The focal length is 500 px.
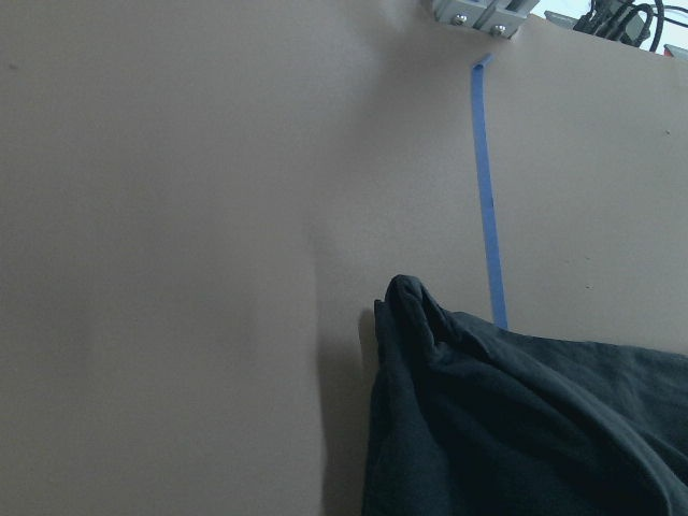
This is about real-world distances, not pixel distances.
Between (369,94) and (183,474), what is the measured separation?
243 mm

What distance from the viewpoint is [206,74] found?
288 mm

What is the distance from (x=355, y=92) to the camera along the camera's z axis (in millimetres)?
318

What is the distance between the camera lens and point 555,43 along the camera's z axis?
39.3 cm

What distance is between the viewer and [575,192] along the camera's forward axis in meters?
0.36

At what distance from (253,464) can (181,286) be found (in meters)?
0.10

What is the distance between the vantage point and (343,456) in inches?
10.15

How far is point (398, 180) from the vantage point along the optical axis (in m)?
0.31

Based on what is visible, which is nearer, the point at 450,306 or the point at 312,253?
the point at 312,253

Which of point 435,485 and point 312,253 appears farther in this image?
point 312,253

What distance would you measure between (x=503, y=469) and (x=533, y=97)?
0.26 metres

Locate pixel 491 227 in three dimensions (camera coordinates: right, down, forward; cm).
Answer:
(9.6, -2.2, 32.7)

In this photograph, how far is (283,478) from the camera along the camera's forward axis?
0.805 feet

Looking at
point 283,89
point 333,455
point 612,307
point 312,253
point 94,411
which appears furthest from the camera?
point 612,307

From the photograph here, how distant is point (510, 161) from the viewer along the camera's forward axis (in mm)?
347

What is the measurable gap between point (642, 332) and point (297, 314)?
24.7 cm

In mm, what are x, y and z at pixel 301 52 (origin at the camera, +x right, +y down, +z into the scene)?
(-27, -131, 313)

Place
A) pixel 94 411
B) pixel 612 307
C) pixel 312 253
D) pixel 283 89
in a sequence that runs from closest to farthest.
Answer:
pixel 94 411, pixel 312 253, pixel 283 89, pixel 612 307

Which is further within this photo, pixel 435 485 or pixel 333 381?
pixel 333 381

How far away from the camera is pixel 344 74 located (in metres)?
0.32

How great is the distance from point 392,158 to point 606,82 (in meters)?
0.21

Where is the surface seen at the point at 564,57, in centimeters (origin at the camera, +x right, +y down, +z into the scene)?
(17.3, -16.0, 39.2)

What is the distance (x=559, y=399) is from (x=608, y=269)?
0.505 ft
